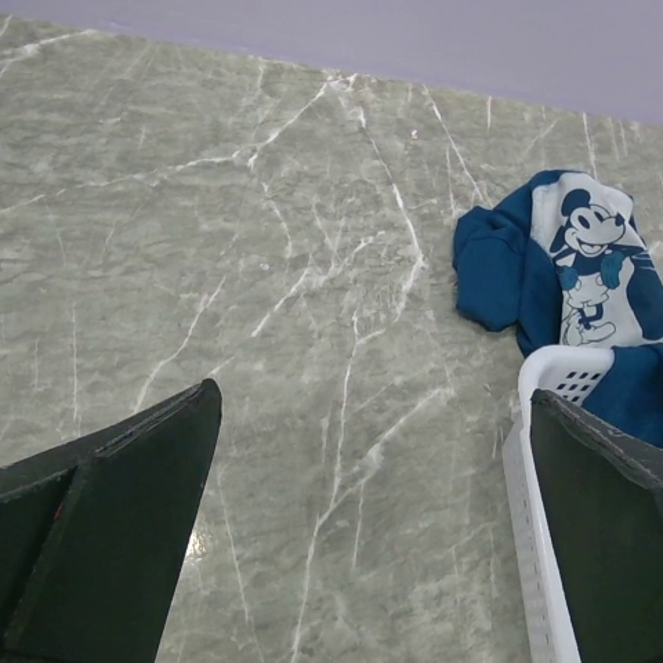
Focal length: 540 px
From fingertips to the cloth at (554, 263), what's the distance? A rough figure will do.
Answer: Roughly 37 centimeters.
